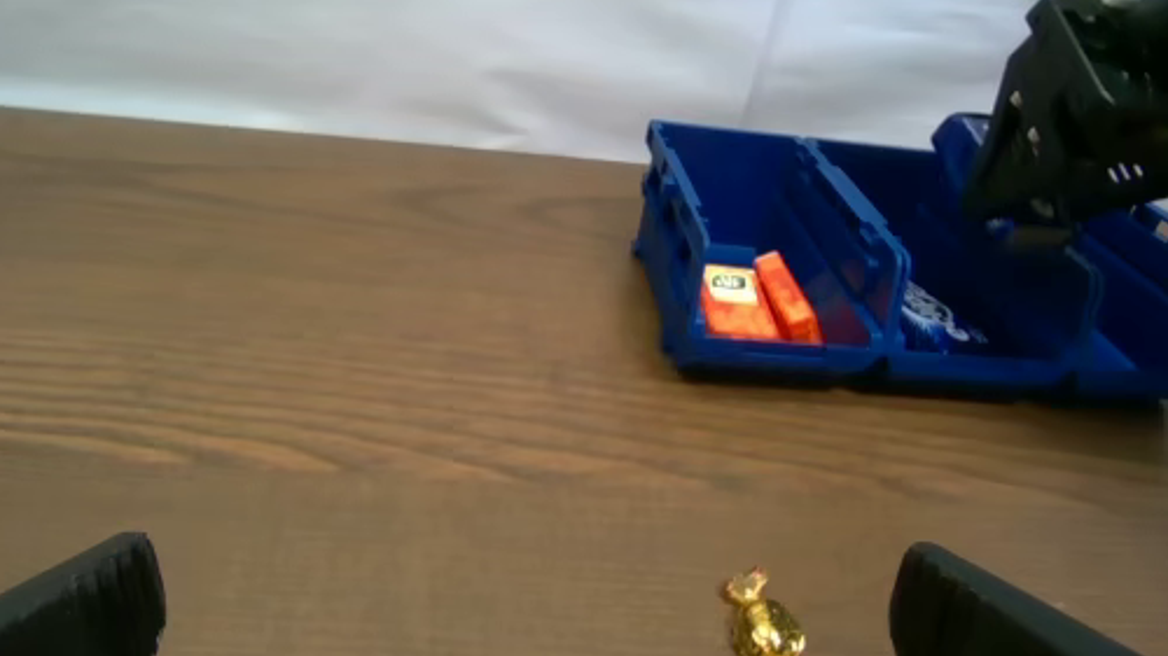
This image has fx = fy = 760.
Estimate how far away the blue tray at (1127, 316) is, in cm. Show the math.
Real span ≈ 15.3 cm
Edge pixels: (948, 387), (967, 117)
Span in the image = √((967 - 948)² + (387 - 117)²) = 271 px
Depth = focal length · real span / span in the image = 760 · 15.3 / 271 = 42.9 cm
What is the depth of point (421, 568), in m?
0.285
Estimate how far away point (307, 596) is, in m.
0.270
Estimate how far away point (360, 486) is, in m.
0.315
